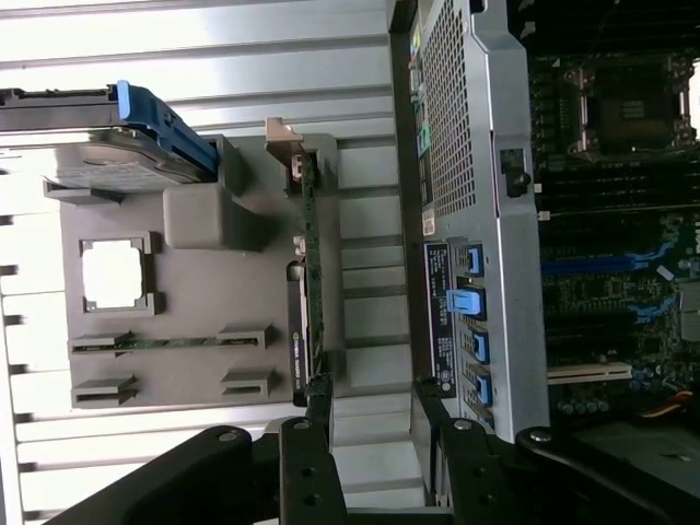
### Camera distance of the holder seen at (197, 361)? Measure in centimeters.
Roughly 33.8 cm from the viewpoint.

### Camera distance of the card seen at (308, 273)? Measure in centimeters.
Roughly 26.6 cm from the viewpoint.

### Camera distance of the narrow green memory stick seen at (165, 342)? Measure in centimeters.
Roughly 32.6 cm from the viewpoint.

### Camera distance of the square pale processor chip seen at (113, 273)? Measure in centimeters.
Roughly 32.0 cm from the viewpoint.

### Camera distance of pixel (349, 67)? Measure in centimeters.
Roughly 34.0 cm from the viewpoint.

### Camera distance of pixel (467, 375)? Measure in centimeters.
Roughly 31.2 cm from the viewpoint.

